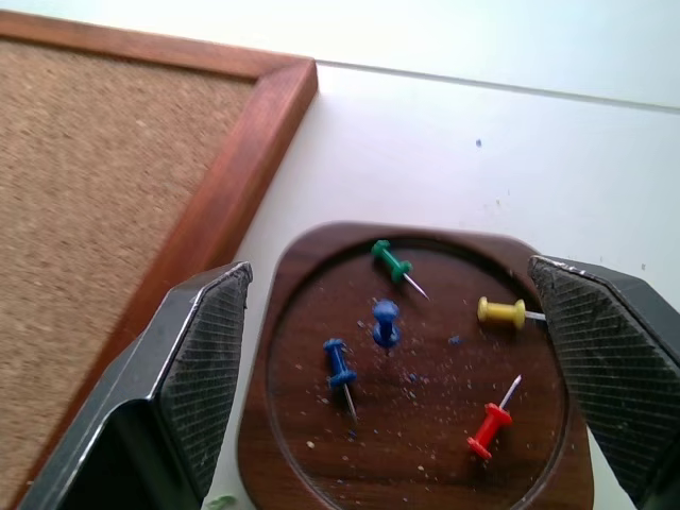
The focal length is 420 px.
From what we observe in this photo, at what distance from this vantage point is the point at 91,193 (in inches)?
6.11

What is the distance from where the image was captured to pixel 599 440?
7.5cm

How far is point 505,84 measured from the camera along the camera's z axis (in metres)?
0.196

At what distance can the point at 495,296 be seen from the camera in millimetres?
138

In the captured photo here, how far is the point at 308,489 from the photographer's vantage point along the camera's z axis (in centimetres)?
10.9

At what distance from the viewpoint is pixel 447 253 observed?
0.144 metres

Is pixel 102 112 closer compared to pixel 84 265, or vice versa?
pixel 84 265

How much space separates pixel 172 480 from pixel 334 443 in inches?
2.42

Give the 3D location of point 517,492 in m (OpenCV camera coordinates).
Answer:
(0.050, 0.065, 0.112)

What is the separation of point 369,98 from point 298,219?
0.245ft

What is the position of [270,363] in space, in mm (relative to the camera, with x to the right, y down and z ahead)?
(-19, 33, 125)

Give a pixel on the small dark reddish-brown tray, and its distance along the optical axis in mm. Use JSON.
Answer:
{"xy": [265, 425], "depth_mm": 116}

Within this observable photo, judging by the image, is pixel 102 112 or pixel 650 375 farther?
pixel 102 112

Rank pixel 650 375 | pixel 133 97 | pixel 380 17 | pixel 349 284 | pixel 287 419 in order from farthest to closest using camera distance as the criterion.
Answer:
pixel 380 17, pixel 133 97, pixel 349 284, pixel 287 419, pixel 650 375

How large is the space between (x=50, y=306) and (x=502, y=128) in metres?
0.186

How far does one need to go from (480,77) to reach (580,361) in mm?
161

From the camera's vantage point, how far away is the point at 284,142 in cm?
17.2

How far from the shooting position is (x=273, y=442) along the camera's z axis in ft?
0.375
